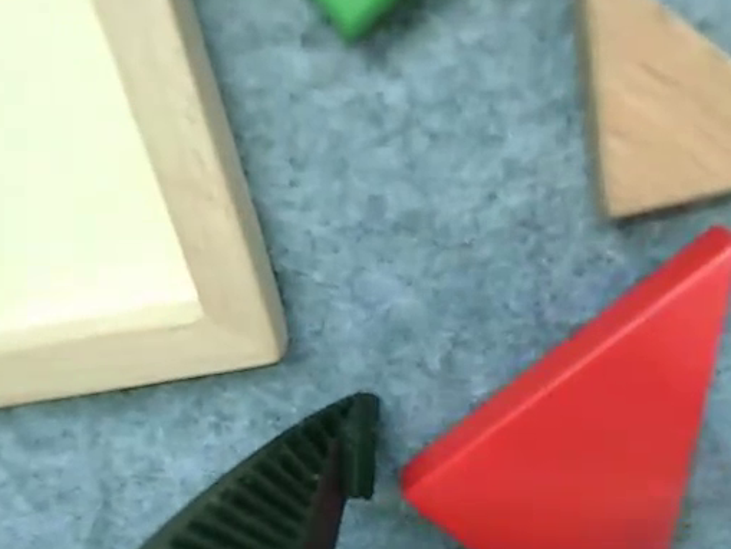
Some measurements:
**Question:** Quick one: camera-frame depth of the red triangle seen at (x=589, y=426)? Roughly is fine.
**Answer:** 4 in

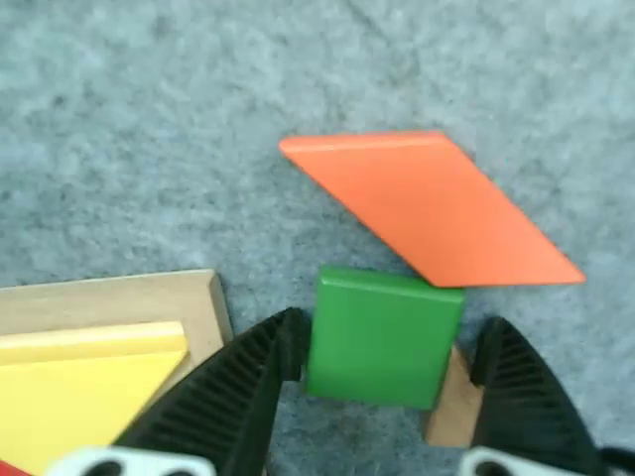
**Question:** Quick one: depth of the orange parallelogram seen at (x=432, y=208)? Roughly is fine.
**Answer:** 4 in

